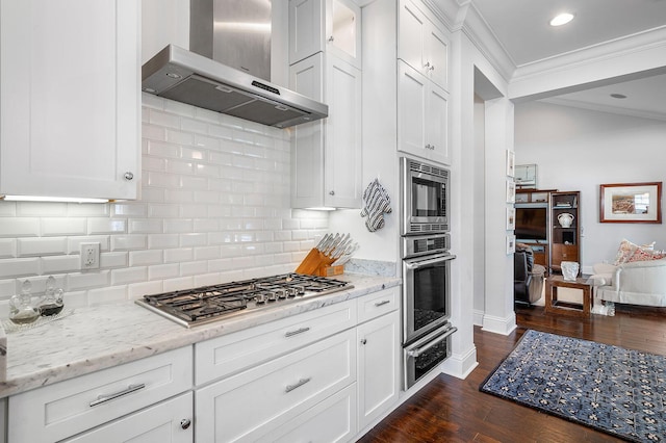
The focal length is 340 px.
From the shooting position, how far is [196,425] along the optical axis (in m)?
1.22

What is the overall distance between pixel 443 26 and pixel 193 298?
2861 millimetres

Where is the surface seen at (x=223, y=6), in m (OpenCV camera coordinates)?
(-0.56, -1.10, 1.76)

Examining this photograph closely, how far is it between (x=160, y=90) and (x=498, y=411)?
2907 millimetres

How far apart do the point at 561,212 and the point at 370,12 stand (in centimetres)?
793

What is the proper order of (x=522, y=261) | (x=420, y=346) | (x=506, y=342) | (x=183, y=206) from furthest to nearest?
(x=522, y=261)
(x=506, y=342)
(x=420, y=346)
(x=183, y=206)

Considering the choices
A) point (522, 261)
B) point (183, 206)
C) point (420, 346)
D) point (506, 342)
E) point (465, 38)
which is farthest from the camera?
point (522, 261)

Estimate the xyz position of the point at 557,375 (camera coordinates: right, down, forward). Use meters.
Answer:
(1.89, 1.30, 2.88)

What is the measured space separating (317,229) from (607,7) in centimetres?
310

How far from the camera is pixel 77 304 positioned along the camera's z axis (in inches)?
59.4

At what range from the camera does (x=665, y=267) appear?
490 cm

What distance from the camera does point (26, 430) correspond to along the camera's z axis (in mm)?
893

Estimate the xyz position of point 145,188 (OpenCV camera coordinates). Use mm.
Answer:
(-947, -165, 1727)

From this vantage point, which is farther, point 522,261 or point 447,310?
point 522,261

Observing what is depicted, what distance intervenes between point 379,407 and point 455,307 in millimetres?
1194

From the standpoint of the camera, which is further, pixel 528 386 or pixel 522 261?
pixel 522 261

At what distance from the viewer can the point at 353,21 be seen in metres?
2.51

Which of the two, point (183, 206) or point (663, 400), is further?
point (663, 400)

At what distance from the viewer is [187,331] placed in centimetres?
121

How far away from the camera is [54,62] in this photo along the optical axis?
1179mm

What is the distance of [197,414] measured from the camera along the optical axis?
1218mm

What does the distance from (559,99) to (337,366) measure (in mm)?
8316

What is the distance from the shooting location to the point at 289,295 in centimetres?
168
